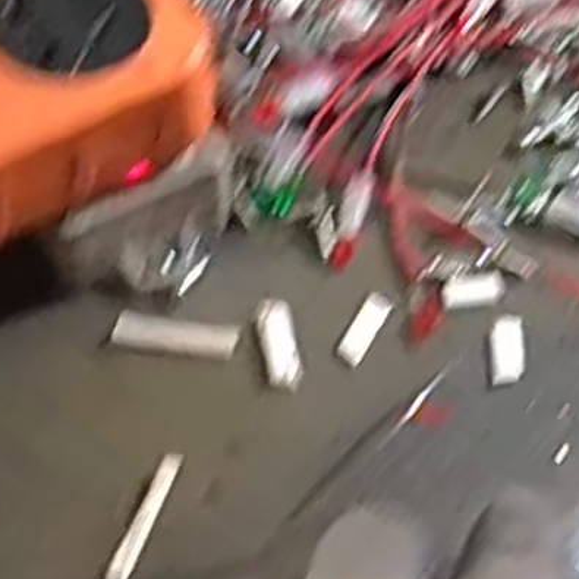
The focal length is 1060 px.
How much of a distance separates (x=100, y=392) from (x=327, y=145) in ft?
0.343

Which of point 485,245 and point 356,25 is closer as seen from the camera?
point 485,245

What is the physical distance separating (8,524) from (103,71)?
0.115 m

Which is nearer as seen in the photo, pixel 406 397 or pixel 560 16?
pixel 406 397

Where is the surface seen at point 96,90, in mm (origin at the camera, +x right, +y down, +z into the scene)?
(-47, -48, 256)

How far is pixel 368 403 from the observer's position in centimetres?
28.9

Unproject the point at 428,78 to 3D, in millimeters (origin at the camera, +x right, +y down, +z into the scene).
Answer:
(45, -68, 350)

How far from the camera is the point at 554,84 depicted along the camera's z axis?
353 millimetres

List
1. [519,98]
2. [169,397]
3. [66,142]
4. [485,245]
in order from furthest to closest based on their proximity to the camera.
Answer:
[519,98], [485,245], [169,397], [66,142]

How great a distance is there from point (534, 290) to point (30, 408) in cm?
14.7

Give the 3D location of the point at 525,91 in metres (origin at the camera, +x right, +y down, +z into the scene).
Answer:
(0.076, -0.064, 0.352)

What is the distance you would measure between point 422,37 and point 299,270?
0.318 feet

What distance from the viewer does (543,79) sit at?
13.96 inches

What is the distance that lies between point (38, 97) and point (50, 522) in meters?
0.105

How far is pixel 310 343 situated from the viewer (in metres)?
0.296

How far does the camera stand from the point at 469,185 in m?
0.330

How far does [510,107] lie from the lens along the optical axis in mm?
349

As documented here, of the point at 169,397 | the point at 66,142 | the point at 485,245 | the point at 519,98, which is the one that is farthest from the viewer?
the point at 519,98

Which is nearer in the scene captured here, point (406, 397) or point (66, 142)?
point (66, 142)

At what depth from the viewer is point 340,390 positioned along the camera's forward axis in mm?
290

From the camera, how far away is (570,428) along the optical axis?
28.4 centimetres

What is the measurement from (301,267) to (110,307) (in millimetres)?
56

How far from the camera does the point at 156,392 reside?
0.934ft
